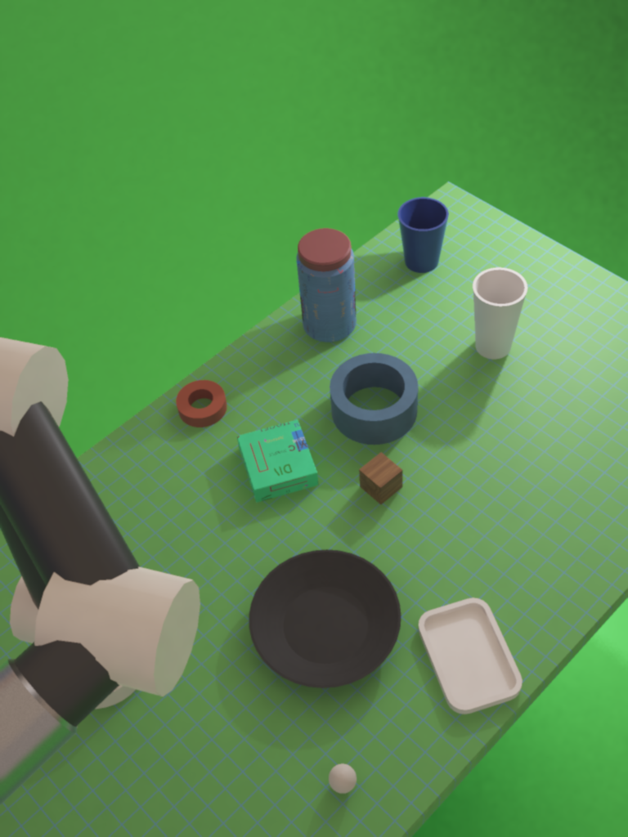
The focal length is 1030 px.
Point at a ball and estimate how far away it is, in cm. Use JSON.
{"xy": [342, 778], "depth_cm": 99.4}
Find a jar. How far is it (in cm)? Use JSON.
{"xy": [326, 284], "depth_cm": 128.6}
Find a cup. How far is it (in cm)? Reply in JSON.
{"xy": [422, 242], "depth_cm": 139.2}
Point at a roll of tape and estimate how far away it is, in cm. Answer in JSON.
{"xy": [374, 377], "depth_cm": 131.0}
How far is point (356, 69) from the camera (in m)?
2.871
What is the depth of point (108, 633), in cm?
70.8
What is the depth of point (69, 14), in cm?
313.8
